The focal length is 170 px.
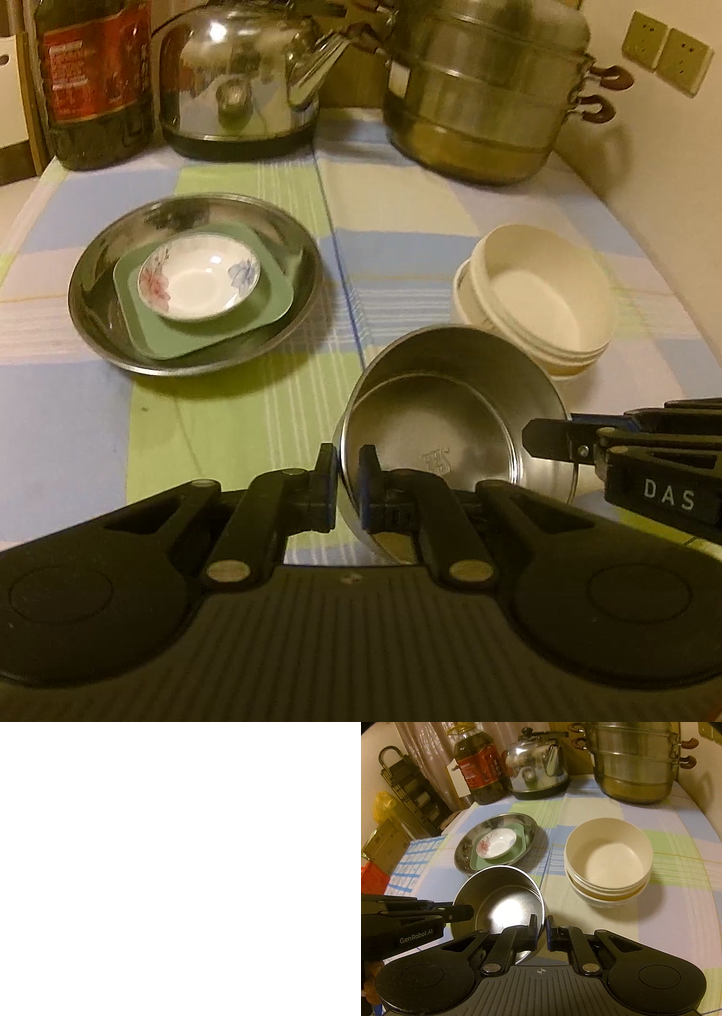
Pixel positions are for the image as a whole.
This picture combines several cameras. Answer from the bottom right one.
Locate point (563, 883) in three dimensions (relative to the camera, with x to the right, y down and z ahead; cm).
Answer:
(4.1, 0.7, 29.8)

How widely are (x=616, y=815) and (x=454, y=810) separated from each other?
2286 mm

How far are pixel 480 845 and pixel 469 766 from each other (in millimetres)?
321

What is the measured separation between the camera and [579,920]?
0.248m

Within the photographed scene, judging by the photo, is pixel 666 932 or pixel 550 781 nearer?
pixel 666 932

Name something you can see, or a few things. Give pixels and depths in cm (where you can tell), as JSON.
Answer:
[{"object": "green dish", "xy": [505, 860]}, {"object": "steel plate", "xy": [467, 848], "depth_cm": 40.3}, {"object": "white bowls", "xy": [607, 860], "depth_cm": 24.5}]

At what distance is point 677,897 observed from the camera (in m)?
0.217

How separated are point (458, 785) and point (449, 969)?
5.640 feet

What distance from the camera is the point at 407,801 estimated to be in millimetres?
1400

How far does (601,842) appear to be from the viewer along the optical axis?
25.0cm

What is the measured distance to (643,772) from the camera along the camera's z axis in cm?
29.3

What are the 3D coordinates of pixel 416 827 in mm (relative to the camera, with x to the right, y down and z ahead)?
(-1487, -617, 1564)

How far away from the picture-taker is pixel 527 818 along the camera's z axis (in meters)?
0.399

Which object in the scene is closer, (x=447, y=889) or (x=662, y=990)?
(x=662, y=990)

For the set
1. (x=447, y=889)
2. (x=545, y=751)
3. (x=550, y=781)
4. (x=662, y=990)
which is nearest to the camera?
(x=662, y=990)

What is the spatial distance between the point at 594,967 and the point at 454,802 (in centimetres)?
238.8

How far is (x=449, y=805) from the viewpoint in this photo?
6.366 ft

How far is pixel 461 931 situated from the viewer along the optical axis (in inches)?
6.47
